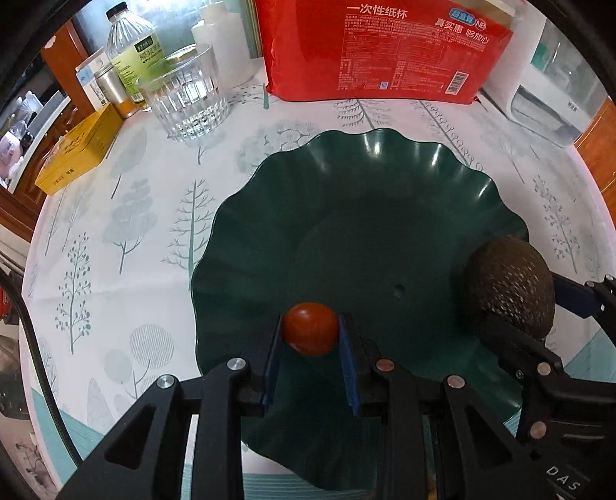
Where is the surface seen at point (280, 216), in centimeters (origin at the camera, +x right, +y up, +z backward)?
(-1.6, 2.8, -14.8)

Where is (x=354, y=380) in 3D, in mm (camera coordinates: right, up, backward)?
(17, -42, -74)

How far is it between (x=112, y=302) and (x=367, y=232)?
210mm

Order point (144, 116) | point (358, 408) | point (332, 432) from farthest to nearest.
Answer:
point (144, 116)
point (332, 432)
point (358, 408)

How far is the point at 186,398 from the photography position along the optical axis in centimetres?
6.4

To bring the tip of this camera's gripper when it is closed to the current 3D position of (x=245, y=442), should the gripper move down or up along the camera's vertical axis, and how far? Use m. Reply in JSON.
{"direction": "down", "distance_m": 0.057}

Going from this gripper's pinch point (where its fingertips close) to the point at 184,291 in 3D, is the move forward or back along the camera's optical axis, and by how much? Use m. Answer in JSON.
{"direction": "forward", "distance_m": 0.019}

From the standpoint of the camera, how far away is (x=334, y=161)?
155 millimetres

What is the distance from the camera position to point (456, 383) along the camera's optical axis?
6.2 cm

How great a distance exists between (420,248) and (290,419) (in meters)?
0.13

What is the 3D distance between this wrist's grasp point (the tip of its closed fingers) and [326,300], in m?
0.02

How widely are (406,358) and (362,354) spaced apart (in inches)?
2.24

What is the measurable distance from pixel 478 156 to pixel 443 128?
0.160 feet

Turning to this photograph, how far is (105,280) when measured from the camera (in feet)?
0.51

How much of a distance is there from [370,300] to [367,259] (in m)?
0.03

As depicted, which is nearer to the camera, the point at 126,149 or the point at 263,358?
the point at 263,358

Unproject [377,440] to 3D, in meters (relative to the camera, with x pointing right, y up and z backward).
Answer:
(0.041, -0.104, -0.103)

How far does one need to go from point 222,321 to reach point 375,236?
10.6cm

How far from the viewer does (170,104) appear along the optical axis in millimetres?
163

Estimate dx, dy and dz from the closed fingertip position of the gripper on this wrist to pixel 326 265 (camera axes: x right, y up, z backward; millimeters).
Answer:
(12, 32, -13)

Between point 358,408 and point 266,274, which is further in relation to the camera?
point 266,274

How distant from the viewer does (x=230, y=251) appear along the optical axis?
13.4 centimetres

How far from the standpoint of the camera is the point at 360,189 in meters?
0.16

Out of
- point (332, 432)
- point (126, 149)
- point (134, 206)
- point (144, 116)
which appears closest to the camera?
point (332, 432)

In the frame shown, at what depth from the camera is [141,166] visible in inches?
7.75

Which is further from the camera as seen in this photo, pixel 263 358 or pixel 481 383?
pixel 481 383

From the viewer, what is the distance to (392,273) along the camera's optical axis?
14.0cm
